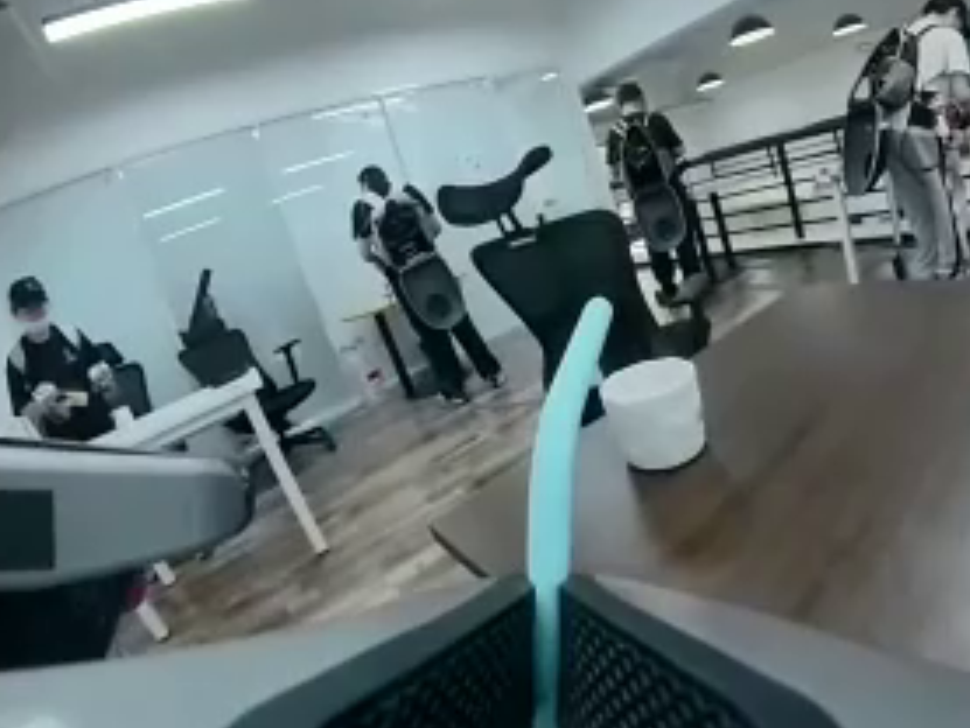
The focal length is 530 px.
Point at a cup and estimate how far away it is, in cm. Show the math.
Pixel: (656, 418)
Edge pixels: (609, 425), (702, 407)
Span in pixels = √((702 - 609)² + (425 - 407)²) = 95 px
Actual span ≈ 9.3 cm
Depth = focal length × actual span / span in pixels = 530 × 9.3 / 95 = 51.9 cm
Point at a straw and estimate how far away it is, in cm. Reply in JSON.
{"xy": [558, 491], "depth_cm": 10.5}
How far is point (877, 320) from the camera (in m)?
0.680
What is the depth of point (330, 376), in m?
3.868
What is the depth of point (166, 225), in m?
3.186
